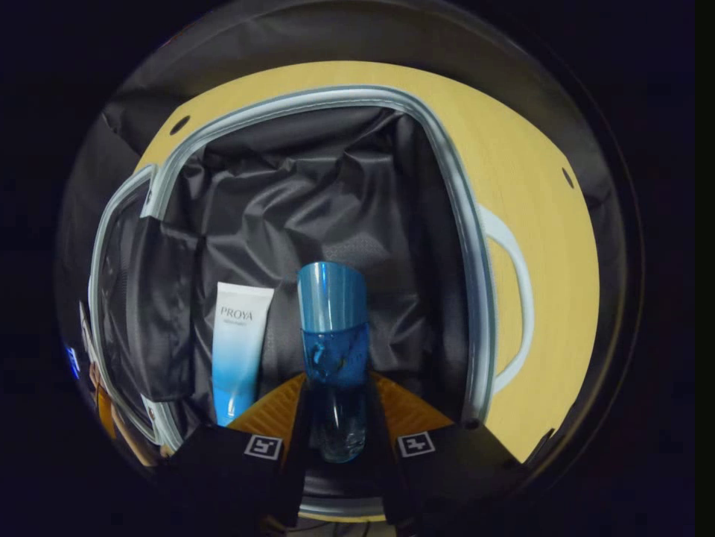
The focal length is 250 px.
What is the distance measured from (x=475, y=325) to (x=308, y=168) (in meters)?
0.199

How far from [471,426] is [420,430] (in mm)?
23

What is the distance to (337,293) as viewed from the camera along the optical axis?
13.4 centimetres

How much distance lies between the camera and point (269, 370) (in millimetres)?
176

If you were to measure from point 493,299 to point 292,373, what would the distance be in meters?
0.162

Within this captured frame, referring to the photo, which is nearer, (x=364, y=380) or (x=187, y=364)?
(x=364, y=380)

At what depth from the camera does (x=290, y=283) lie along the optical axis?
18.6 centimetres

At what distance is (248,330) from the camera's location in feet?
0.580

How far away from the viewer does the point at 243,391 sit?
15.9 cm

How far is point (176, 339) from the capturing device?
159 millimetres

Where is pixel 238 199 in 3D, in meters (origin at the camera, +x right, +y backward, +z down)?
(-0.116, -0.202, -0.078)

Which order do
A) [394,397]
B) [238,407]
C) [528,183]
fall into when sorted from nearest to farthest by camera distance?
1. [394,397]
2. [238,407]
3. [528,183]

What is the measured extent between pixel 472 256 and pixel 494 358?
61 millimetres

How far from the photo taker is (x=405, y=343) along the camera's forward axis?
166mm

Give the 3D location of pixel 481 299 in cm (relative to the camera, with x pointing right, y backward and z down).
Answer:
(6.2, -10.5, 1.7)

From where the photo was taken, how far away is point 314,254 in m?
0.187

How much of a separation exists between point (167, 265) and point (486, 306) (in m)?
0.241

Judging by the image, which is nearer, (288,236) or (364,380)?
(364,380)

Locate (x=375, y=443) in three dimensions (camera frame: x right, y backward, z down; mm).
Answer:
(9, -67, 76)

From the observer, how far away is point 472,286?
0.110m

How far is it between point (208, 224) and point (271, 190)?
7.8 centimetres

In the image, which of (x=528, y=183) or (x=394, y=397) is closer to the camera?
(x=394, y=397)

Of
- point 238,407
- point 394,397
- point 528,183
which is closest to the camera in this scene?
point 394,397
